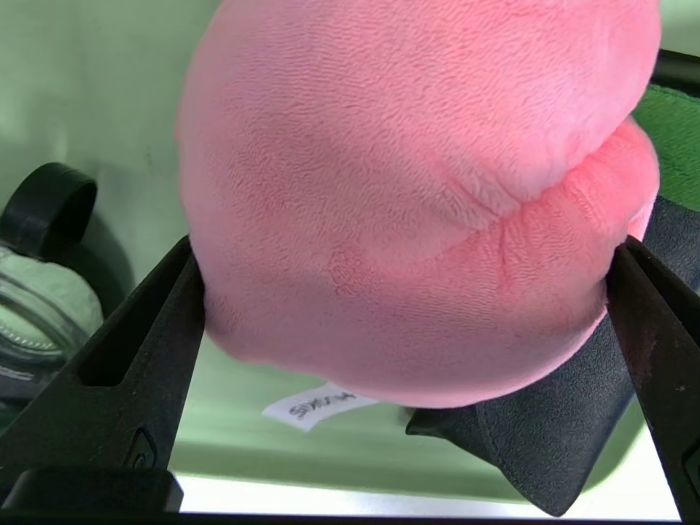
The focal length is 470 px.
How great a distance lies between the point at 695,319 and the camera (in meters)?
0.082

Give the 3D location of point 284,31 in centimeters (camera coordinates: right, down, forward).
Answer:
(-1.0, -3.7, 7.6)

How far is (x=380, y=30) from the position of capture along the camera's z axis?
0.074 m

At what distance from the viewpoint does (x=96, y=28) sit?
0.451 feet

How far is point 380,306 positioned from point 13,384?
0.143 metres

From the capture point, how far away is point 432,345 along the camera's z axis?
0.094 m

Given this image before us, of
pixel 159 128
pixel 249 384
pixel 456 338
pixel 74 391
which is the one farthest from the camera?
pixel 249 384

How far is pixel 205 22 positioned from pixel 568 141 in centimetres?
11.0

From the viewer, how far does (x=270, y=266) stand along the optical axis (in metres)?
0.092

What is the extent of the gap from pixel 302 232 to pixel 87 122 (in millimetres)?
101

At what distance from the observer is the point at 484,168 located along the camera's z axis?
0.265 ft

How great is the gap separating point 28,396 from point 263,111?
14.4 cm

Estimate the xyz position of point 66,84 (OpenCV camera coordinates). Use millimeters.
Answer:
(-84, -53, 142)

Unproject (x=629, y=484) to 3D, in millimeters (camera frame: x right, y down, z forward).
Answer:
(147, 116, 241)

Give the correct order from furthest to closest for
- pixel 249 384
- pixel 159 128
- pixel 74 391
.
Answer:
pixel 249 384
pixel 159 128
pixel 74 391

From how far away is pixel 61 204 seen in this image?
0.395 ft

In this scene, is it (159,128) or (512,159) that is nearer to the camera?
(512,159)

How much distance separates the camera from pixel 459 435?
191 millimetres

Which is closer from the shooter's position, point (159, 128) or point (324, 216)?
point (324, 216)

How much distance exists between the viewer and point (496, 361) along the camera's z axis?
0.312 feet

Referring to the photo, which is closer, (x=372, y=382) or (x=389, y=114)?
(x=389, y=114)

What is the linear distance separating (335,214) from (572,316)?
5.3 cm
